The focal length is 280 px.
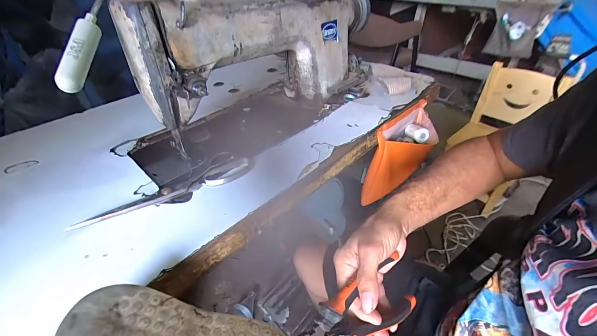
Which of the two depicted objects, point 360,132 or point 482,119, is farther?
point 482,119

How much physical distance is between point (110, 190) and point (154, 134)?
16.3cm

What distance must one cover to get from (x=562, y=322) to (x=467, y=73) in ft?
8.464

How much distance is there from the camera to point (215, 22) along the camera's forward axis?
0.378 m

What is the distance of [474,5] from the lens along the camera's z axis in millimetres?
1888

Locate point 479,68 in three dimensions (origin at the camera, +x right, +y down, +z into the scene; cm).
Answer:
(152.9, -84.2, 234.3)

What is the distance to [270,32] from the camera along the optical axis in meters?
0.446

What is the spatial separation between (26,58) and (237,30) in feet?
5.709

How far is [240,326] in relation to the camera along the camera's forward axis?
27.6 centimetres

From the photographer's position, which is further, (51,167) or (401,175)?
(401,175)

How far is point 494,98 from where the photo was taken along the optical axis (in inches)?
52.36

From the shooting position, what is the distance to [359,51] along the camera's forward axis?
1.605 meters

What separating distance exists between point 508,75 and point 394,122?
1.041 metres

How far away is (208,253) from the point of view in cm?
33.6

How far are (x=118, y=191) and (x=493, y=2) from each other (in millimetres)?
2483

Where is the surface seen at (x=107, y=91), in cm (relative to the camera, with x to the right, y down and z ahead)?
(-93.4, -37.7, 135.5)

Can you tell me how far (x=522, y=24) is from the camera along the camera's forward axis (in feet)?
5.329

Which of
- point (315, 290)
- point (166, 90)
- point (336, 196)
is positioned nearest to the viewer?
point (166, 90)

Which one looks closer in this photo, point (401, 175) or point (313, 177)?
point (313, 177)

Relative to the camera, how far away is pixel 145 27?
32.1 centimetres

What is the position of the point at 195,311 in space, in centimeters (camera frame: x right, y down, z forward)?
(-9.8, 13.7, 26.4)

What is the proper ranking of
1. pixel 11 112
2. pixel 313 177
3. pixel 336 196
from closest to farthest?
pixel 313 177, pixel 336 196, pixel 11 112

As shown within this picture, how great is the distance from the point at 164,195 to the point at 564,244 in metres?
0.448
